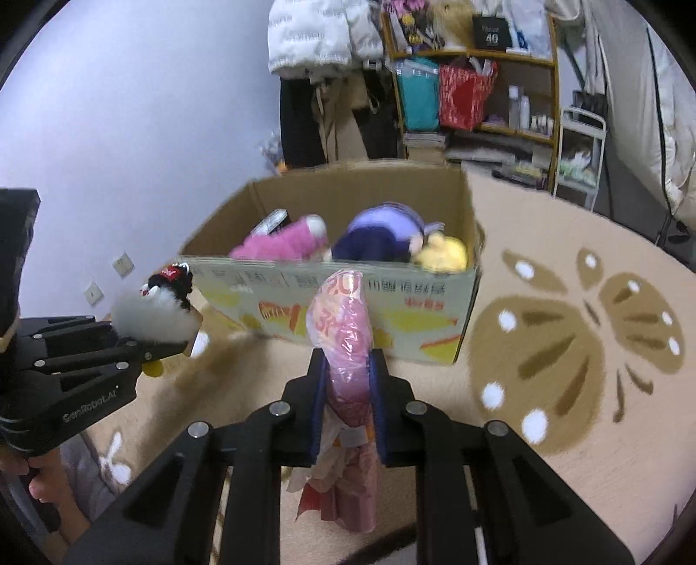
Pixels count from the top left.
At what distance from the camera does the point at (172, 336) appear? 5.4 inches
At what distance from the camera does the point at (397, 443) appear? 2.5 inches
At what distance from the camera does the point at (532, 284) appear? 9.6 inches
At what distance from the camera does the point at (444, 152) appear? 39.4 inches
